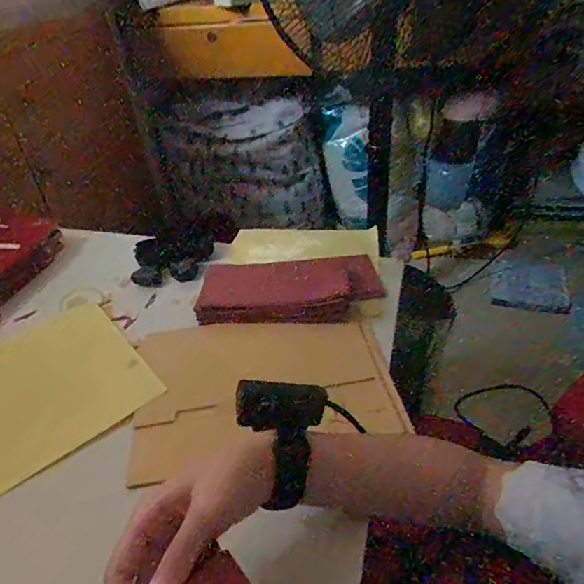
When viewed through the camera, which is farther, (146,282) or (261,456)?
(146,282)

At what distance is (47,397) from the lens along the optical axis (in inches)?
18.69

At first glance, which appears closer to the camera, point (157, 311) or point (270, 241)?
point (157, 311)

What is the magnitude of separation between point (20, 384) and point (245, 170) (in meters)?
1.035

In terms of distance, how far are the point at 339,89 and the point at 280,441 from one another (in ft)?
3.104

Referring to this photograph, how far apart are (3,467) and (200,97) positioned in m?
1.129

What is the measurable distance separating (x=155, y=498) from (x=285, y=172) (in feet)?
3.736

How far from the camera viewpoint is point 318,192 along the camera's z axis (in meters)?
1.414

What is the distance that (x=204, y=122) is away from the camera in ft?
4.401

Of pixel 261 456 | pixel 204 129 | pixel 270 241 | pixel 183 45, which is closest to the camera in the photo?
pixel 261 456

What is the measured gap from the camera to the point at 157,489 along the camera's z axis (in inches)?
14.98

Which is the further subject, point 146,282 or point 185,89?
point 185,89

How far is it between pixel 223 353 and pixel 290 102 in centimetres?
90.4

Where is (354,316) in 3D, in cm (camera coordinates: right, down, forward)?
(7.5, 2.9, 55.0)

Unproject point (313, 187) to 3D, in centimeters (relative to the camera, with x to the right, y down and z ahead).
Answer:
(6.5, -31.9, 140.6)

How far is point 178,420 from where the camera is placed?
44.2cm

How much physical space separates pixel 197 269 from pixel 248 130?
2.615 ft

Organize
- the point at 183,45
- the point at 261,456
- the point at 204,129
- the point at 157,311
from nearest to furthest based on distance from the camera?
1. the point at 261,456
2. the point at 157,311
3. the point at 183,45
4. the point at 204,129

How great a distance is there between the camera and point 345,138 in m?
1.316

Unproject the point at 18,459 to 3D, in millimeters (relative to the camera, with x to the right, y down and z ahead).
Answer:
(-251, 154, 423)

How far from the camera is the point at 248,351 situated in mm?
521

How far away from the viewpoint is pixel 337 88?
108.3 centimetres

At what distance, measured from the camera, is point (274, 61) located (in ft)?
3.660
